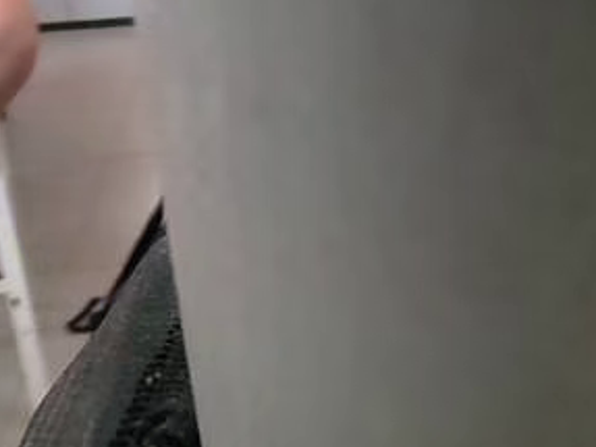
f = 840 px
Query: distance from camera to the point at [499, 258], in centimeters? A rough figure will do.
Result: 5 centimeters
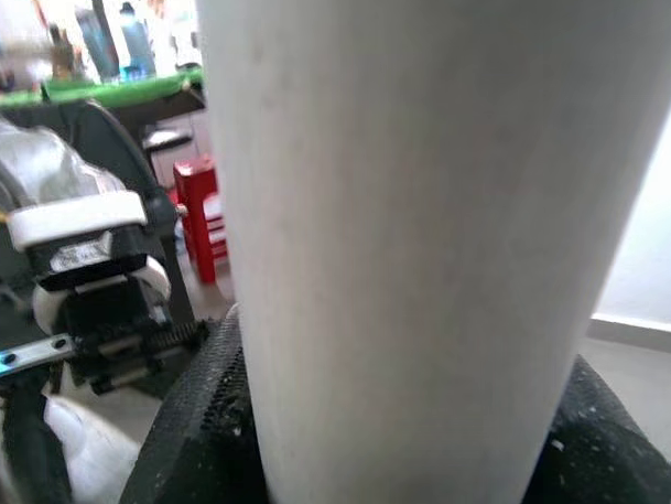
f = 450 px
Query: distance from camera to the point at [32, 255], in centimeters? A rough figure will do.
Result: 17 centimeters
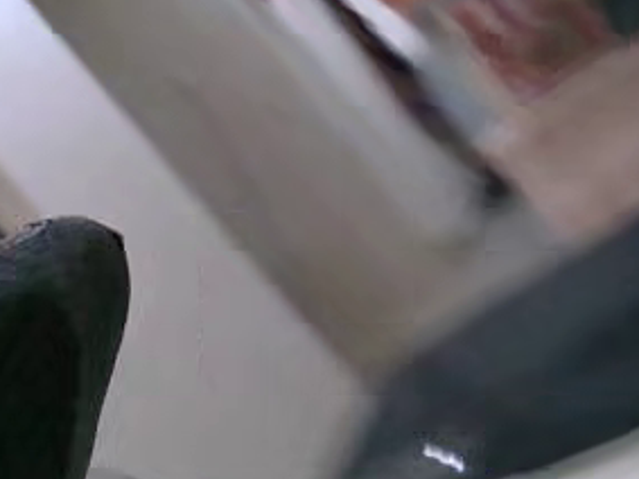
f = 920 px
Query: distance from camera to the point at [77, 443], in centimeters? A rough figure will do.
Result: 9 centimeters
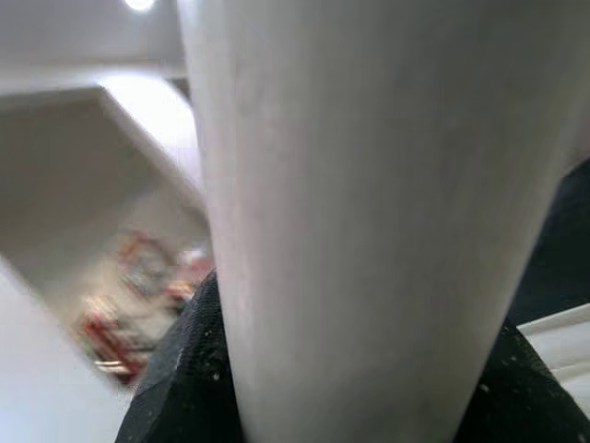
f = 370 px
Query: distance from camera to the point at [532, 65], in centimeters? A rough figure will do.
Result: 4 centimeters
